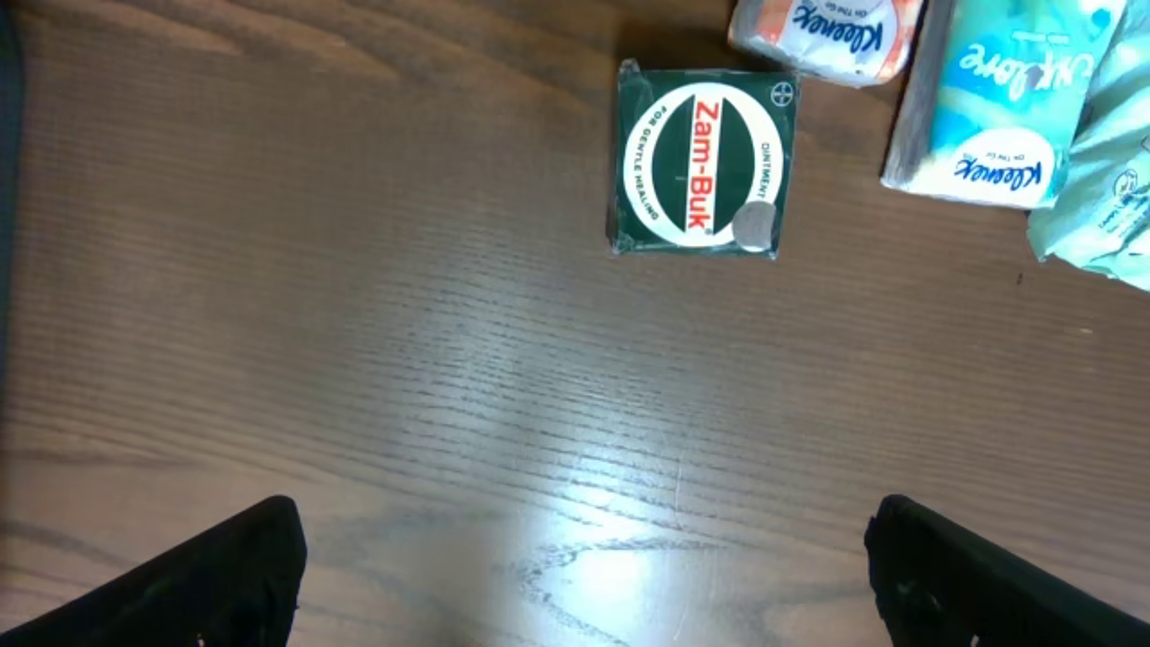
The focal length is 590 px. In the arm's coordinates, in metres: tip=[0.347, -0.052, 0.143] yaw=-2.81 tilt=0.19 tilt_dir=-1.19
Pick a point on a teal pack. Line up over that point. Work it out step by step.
Teal pack: at (1088, 232)
Where the gripper would land: (581, 311)
Offset right in the image ≈ 0.176 m
Offset up in the image ≈ 0.037 m
Image right, in the arm's axes = (cos(yaw), sin(yaw)) = (cos(-2.81), sin(-2.81)) = (-0.946, -0.326)
Image up, in the arm's axes = (-sin(yaw), cos(yaw)) = (0.326, -0.946)
Move = offset right × image right + offset up × image up = 0.176 × (-0.946, -0.326) + 0.037 × (0.326, -0.946) = (-0.154, -0.092) m
New position = tip + move = (0.347, -0.052) + (-0.154, -0.092) = (0.193, -0.144) m
Length of the move = √((-0.154)² + (-0.092)²) = 0.179 m
Lined up before the move (within 0.02 m)? 0.179 ≥ 0.02, so no
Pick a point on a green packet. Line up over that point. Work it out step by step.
Green packet: at (705, 146)
Where the gripper would land: (581, 311)
Offset right in the image ≈ 0.042 m
Offset up in the image ≈ 0.065 m
Image right, in the arm's axes = (cos(yaw), sin(yaw)) = (cos(-2.81), sin(-2.81)) = (-0.946, -0.326)
Image up, in the arm's axes = (-sin(yaw), cos(yaw)) = (0.326, -0.946)
Move = offset right × image right + offset up × image up = 0.042 × (-0.946, -0.326) + 0.065 × (0.326, -0.946) = (-0.019, -0.075) m
New position = tip + move = (0.347, -0.052) + (-0.019, -0.075) = (0.328, -0.127) m
Length of the move = √((-0.019)² + (-0.075)²) = 0.077 m
Lined up before the move (within 0.02 m)? 0.077 ≥ 0.02, so no
